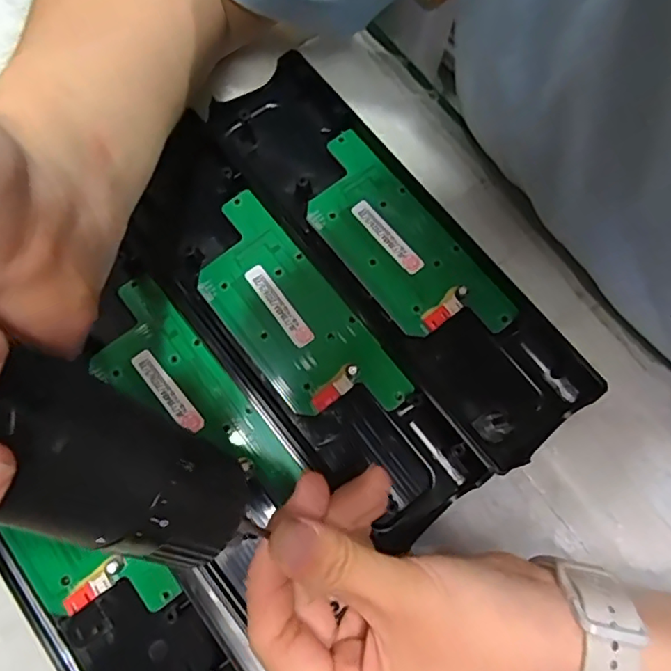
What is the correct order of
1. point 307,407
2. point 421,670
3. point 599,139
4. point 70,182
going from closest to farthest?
point 70,182 < point 421,670 < point 599,139 < point 307,407

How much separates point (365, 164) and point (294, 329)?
3.96 inches

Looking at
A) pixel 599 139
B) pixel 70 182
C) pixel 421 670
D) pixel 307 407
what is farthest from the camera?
pixel 307 407

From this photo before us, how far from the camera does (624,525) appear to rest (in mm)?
266

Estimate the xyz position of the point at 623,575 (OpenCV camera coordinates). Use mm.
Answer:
(138, 116, 261)

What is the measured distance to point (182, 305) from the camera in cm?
28.9

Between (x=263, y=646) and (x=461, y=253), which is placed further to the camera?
(x=461, y=253)

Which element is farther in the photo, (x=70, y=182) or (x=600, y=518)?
(x=600, y=518)

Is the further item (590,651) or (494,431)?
(494,431)

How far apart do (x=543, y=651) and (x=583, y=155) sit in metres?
0.195

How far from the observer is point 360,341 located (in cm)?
27.3

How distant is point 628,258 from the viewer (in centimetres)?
24.8

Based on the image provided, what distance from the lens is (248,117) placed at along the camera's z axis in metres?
0.312

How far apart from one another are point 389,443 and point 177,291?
0.137 metres

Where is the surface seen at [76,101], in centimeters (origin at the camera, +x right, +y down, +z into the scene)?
(-7.3, -6.6, 15.3)

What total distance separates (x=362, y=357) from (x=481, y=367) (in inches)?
2.51

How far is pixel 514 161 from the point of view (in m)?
0.281

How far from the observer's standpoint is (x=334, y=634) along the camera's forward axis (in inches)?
7.74

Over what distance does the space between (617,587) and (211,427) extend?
7.13 inches

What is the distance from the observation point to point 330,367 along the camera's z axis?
270 mm

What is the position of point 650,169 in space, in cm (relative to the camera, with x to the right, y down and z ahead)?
(12.3, -6.5, 21.1)

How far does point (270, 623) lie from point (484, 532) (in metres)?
0.129

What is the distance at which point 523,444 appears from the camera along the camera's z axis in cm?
27.1
